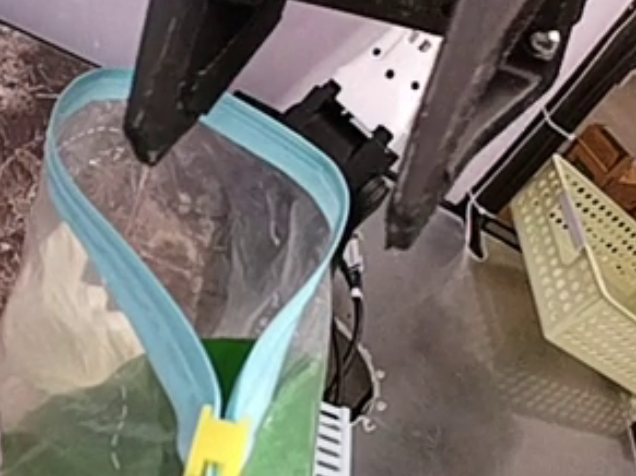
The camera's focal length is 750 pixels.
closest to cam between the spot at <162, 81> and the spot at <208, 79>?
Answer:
spot at <162, 81>
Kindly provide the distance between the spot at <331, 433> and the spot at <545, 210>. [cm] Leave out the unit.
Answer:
38.8
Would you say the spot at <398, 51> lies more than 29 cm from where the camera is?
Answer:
yes
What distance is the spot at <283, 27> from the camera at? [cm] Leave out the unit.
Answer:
71.6
